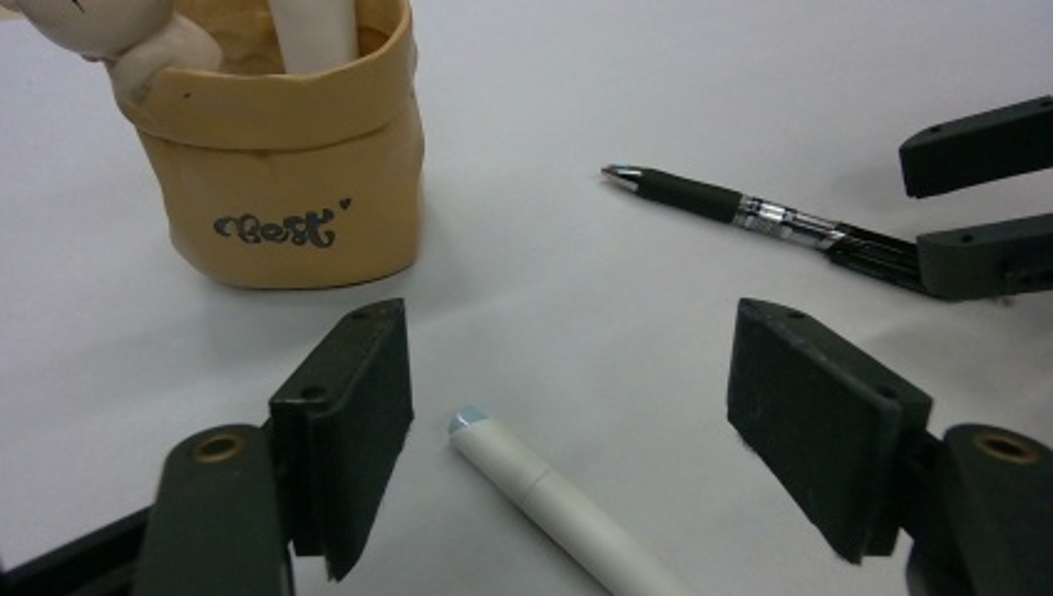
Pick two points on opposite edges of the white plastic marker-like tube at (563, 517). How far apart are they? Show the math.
Actual size ≈ 1.2 cm
Opposite edges: (549, 534), (582, 497)
Apparent size = sqrt((582 - 549)^2 + (534 - 497)^2) = 50 px
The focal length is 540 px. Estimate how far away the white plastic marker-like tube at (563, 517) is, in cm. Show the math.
Depth = focal length * actual size / apparent size = 540 * 1.2 / 50 = 13.0 cm
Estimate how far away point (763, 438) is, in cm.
8.9
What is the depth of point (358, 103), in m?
0.133
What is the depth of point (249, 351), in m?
0.168
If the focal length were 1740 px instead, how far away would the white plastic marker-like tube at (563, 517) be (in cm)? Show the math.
Depth = focal length * actual size / apparent size = 1740 * 1.2 / 50 = 41.8 cm
